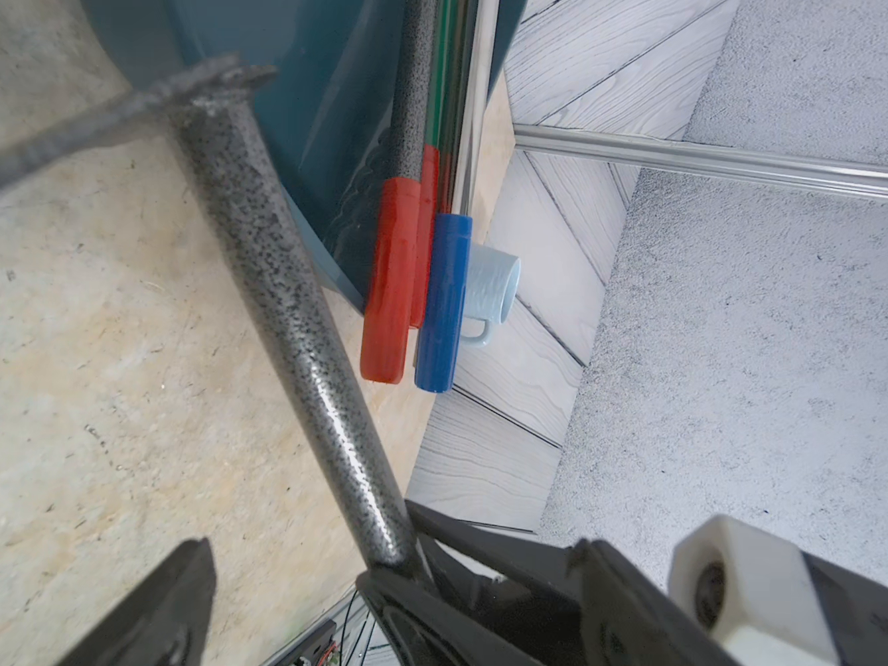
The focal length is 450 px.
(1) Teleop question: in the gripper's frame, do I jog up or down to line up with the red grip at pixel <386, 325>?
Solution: down
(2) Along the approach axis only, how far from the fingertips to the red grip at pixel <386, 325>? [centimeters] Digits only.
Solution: 14.8
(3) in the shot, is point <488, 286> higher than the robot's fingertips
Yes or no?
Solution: yes
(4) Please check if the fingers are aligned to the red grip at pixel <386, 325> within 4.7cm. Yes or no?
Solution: yes
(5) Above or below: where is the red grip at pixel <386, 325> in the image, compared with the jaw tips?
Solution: above
